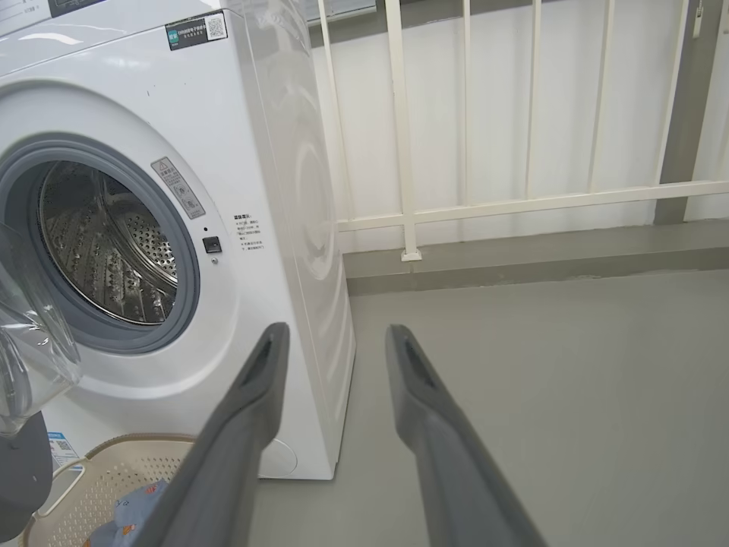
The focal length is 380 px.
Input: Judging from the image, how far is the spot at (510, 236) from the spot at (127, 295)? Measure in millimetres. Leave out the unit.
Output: 1208
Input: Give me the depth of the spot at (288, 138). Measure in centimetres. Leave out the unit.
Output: 49.8
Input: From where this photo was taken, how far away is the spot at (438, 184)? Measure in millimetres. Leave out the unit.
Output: 1238
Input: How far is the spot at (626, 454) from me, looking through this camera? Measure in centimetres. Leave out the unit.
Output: 62.1
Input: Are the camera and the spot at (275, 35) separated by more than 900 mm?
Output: no
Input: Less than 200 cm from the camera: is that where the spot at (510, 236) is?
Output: yes
